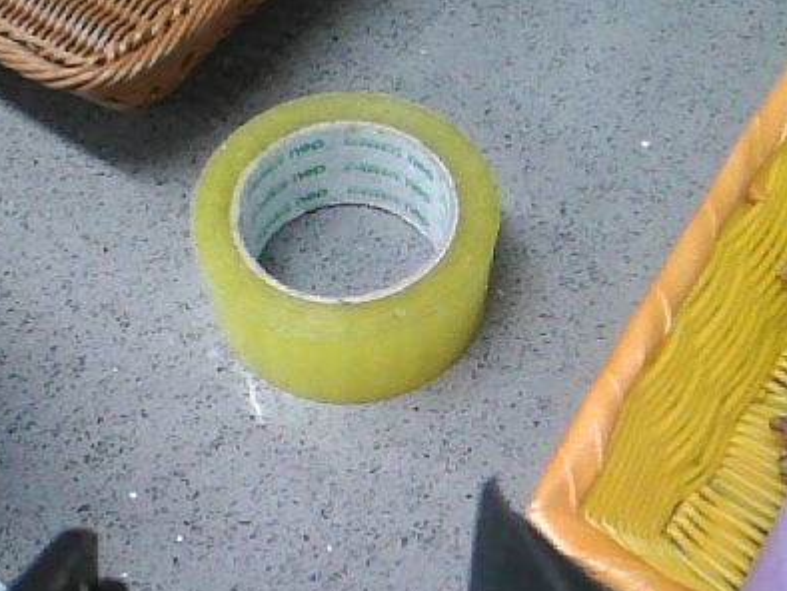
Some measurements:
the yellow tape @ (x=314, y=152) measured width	10.2 centimetres
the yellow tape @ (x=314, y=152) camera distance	38.3 centimetres
